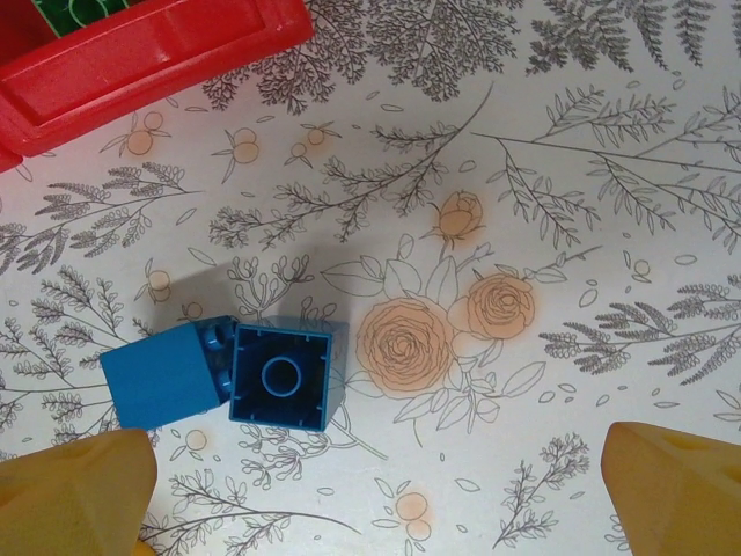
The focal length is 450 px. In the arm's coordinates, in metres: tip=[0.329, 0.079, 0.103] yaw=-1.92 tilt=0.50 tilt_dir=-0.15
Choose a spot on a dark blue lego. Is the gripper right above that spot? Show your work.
Dark blue lego: pixel (279, 370)
Going straight down, the gripper lands at: (401, 376)
Gap right in the picture ≈ -0.038 m
Gap up in the picture ≈ 0.008 m
Picture right, in the arm's axes = (cos(yaw), sin(yaw)) = (cos(-1.92), sin(-1.92)) = (-0.342, -0.940)
Picture up, in the arm's axes = (-sin(yaw), cos(yaw)) = (0.940, -0.342)
Move = gap right * picture right + gap up * picture up = -0.038 * (-0.342, -0.940) + 0.008 * (0.940, -0.342) = (0.021, 0.033) m
Target = tip + move = (0.329, 0.079) + (0.021, 0.033) = (0.350, 0.112) m
Length of the move = sqrt(0.021^2 + 0.033^2) = 0.039 m
Lined up (within 0.02 m)? 0.039 >= 0.02, so no
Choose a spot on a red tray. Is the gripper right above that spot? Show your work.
Red tray: pixel (65, 86)
Going straight down, the gripper lands at: (401, 376)
Gap right in the picture ≈ -0.111 m
Gap up in the picture ≈ 0.106 m
Picture right, in the arm's axes = (cos(yaw), sin(yaw)) = (cos(-1.92), sin(-1.92)) = (-0.342, -0.940)
Picture up, in the arm's axes = (-sin(yaw), cos(yaw)) = (0.940, -0.342)
Move = gap right * picture right + gap up * picture up = -0.111 * (-0.342, -0.940) + 0.106 * (0.940, -0.342) = (0.138, 0.068) m
Target = tip + move = (0.329, 0.079) + (0.138, 0.068) = (0.467, 0.147) m
Length of the move = sqrt(0.138^2 + 0.068^2) = 0.154 m
Lined up (within 0.02 m)? 0.154 >= 0.02, so no
